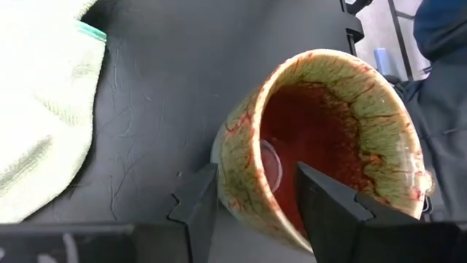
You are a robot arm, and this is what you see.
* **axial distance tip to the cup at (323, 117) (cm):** 6.5
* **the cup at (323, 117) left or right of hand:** right
